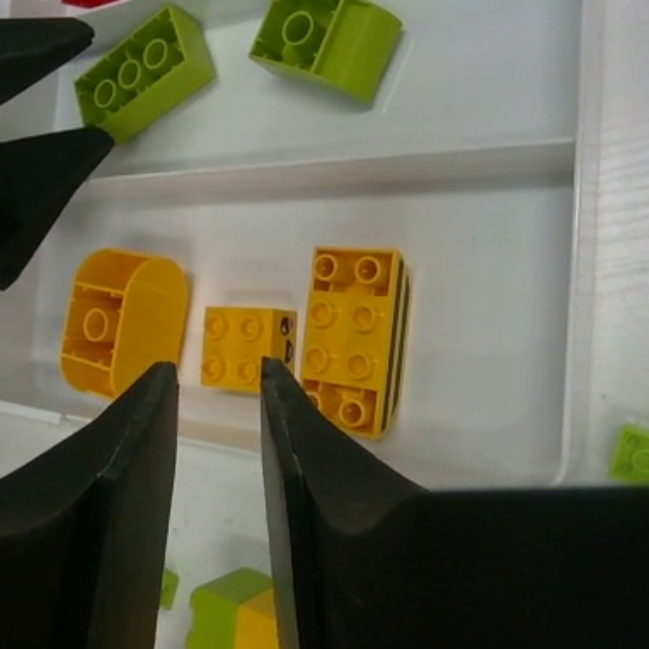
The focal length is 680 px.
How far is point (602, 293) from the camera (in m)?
0.207
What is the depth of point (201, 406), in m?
0.288
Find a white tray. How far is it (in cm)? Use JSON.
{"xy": [467, 167], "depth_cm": 21.9}
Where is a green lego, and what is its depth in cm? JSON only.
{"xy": [160, 65], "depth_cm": 28.6}
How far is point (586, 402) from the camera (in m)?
0.203
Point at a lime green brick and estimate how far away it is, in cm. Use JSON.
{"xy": [217, 598], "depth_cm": 24.2}
